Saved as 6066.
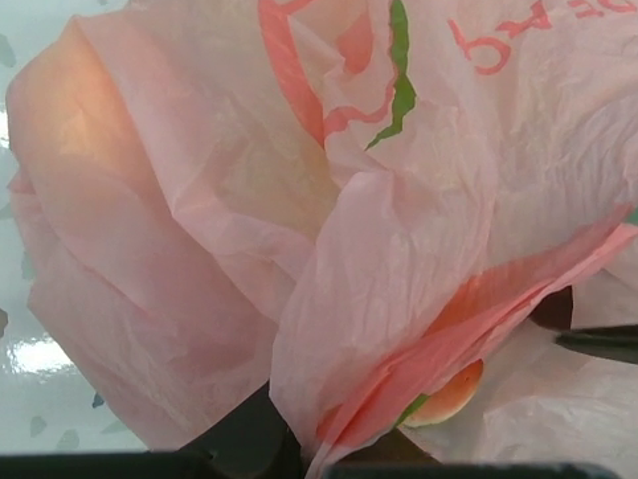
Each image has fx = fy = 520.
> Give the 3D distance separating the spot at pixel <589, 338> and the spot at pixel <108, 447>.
227 millimetres
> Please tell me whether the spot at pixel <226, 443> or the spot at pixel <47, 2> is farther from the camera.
the spot at pixel <47, 2>
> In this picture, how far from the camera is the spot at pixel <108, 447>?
257 millimetres
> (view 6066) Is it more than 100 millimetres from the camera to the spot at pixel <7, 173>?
yes
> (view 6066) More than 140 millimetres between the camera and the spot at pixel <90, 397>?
yes
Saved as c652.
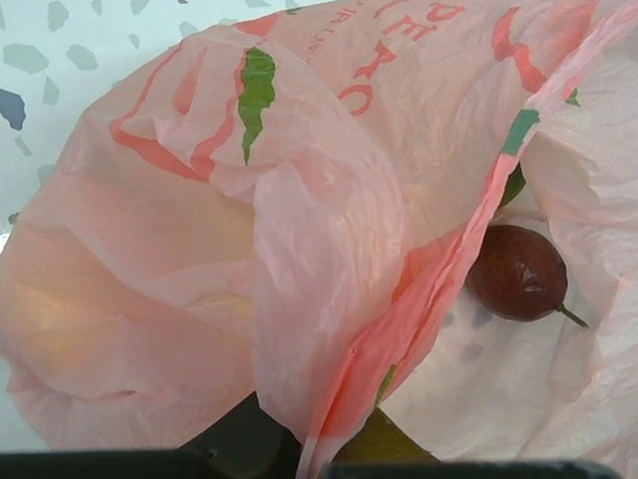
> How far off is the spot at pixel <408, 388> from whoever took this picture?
318 millimetres
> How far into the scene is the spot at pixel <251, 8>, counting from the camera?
320 millimetres
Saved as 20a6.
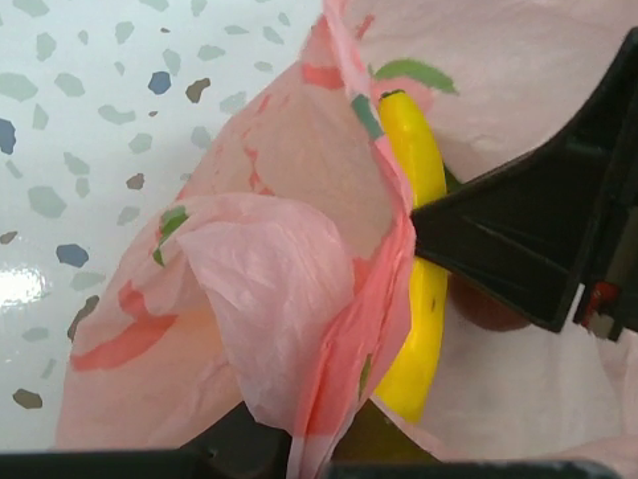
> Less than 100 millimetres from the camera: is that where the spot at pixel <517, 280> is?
no
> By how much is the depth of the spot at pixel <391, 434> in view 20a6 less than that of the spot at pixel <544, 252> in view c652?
222 millimetres
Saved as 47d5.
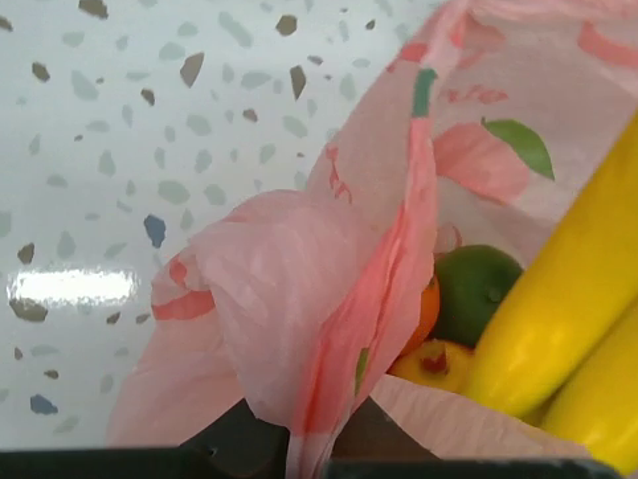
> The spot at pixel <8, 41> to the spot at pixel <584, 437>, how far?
385 millimetres
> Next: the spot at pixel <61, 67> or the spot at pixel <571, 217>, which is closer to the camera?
the spot at pixel <571, 217>
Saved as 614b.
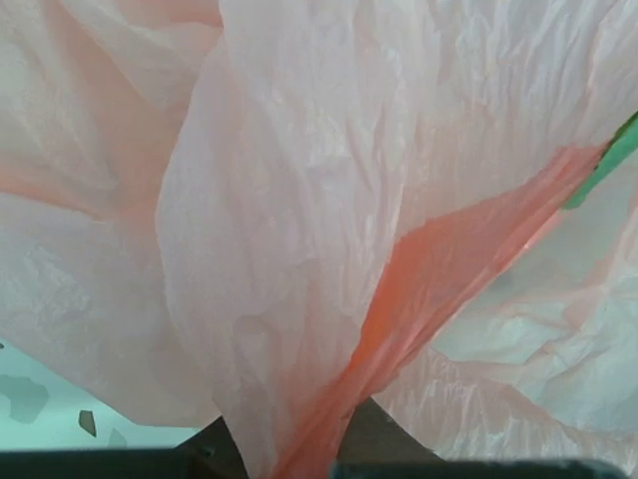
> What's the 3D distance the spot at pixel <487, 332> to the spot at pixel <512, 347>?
20 millimetres
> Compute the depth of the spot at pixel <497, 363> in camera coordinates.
306 millimetres
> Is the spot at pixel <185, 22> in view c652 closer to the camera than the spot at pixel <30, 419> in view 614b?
no
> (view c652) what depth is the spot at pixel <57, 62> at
280 millimetres
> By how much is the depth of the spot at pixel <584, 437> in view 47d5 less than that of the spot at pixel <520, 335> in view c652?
172 millimetres
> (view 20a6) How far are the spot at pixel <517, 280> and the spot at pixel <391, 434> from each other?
120 millimetres
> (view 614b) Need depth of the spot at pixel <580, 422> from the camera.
310 millimetres
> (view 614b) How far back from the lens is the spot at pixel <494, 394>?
303 millimetres
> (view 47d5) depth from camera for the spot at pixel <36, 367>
300 millimetres
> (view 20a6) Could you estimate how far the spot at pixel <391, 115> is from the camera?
214 millimetres
